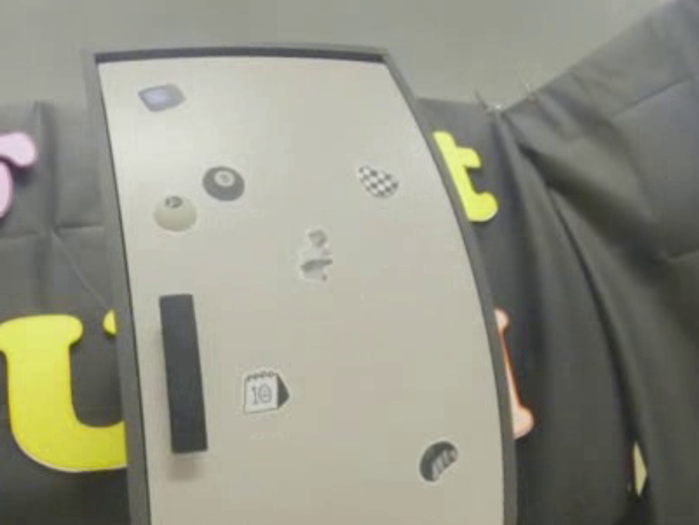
[request] How far back from the lens is the spot at (326, 119)?
[reply] 0.636 m
[request] How far away does the spot at (2, 190) sit from the point where this was shot?
[reply] 1.047 m
[request] Give me the direct distance from the spot at (433, 513) to the cabinet door at (316, 381).
[reply] 0.185 m
[request] please estimate depth for the cabinet door at (316, 381)
[reply] 0.497 m
[request] Does the spot at (485, 307) lie farther from the camera than the spot at (433, 513)? Yes or no?
[reply] yes
